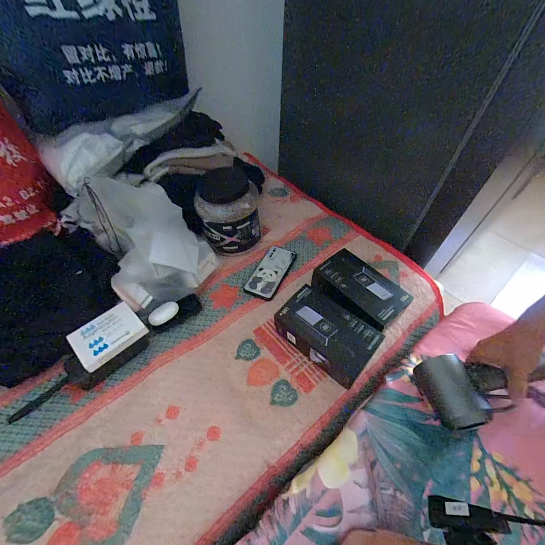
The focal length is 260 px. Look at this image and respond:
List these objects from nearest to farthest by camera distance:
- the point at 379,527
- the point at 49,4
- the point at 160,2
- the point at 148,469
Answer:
1. the point at 379,527
2. the point at 148,469
3. the point at 49,4
4. the point at 160,2

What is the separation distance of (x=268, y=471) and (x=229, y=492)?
65mm

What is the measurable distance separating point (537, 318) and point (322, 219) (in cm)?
51.7

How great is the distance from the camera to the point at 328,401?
46.9 centimetres

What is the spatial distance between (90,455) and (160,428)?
0.11 metres

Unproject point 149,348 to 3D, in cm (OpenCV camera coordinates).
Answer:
(-25.3, 15.6, 53.3)

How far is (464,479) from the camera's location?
0.37m

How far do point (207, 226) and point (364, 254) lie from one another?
410mm

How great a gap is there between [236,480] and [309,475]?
0.11 metres

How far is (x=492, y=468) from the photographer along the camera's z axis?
1.263 ft

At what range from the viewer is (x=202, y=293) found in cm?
61.2

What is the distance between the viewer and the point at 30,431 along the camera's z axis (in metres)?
0.44

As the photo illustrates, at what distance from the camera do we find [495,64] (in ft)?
1.40

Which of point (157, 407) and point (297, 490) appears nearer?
point (297, 490)

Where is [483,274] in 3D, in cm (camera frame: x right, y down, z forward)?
(122.3, 1.4, 149.3)

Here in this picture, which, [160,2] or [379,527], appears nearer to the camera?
[379,527]

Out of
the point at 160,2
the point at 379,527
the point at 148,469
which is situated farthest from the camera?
the point at 160,2

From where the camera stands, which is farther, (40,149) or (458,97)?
(40,149)

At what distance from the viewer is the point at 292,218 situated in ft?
2.67

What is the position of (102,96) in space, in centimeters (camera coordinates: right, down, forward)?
(-35.7, -37.0, 54.1)

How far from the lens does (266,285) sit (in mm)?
627

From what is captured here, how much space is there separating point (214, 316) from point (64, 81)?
545 millimetres

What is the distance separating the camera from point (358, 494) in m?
0.37
